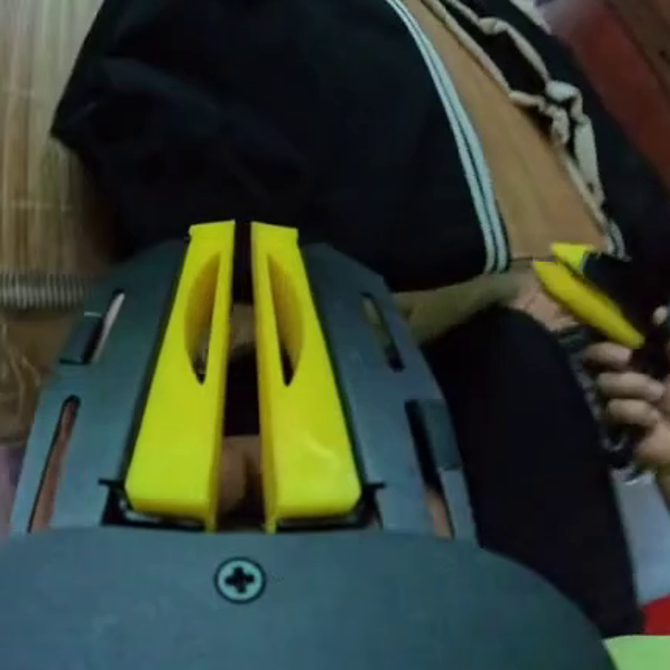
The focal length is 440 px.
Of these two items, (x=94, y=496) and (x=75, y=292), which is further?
(x=75, y=292)

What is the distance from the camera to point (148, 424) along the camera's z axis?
71mm

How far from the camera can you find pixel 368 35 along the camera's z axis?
0.26 metres

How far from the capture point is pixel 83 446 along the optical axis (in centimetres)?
6.5

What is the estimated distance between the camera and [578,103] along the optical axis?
0.58 m

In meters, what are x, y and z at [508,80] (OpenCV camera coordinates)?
(0.280, -0.362, 0.572)

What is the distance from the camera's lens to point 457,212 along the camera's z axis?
0.883ft

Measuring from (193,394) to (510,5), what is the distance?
957 mm

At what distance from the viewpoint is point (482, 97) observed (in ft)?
1.61

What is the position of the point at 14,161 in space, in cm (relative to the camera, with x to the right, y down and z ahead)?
(-13.0, -6.7, 13.7)

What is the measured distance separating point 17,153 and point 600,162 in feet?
2.53

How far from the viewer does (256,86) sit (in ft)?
0.65

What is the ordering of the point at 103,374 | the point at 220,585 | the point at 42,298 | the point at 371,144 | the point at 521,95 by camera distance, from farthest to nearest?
the point at 521,95 > the point at 371,144 > the point at 42,298 > the point at 103,374 > the point at 220,585

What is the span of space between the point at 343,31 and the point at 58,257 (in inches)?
8.96

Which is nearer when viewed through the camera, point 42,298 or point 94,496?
point 94,496

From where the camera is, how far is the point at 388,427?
80 millimetres

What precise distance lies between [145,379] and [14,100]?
16.4cm

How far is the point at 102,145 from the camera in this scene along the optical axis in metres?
0.14

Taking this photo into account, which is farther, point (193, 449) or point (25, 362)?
point (25, 362)

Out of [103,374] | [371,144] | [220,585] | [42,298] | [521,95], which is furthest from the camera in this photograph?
[521,95]

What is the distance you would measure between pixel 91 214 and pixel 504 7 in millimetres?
865

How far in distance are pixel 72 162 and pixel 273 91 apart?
0.363 feet

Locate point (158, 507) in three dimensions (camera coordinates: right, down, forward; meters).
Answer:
(-0.026, 0.028, 0.064)
